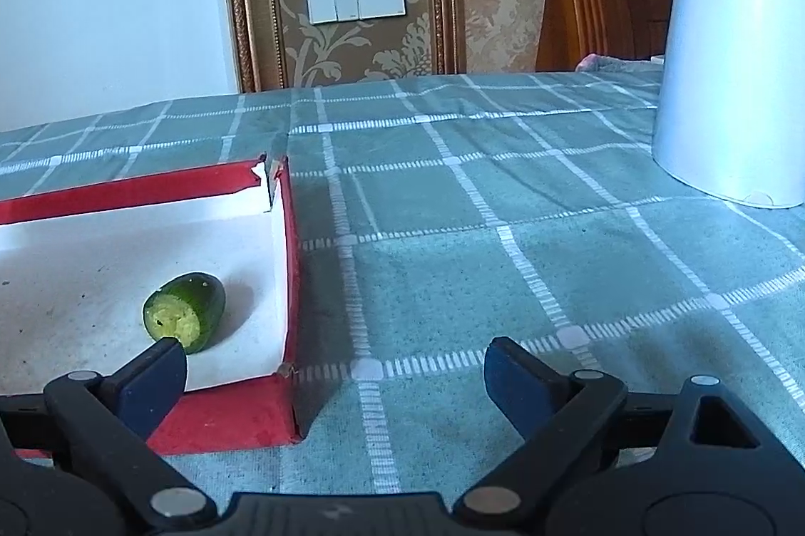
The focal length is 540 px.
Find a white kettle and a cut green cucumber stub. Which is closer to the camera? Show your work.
White kettle: at (747, 98), depth: about 27.4 cm
Cut green cucumber stub: at (185, 310), depth: about 21.0 cm
Comparison: 21.0 < 27.4
Closer: cut green cucumber stub
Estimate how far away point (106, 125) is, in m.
0.57
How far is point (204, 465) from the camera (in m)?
0.17
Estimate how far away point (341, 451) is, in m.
0.17
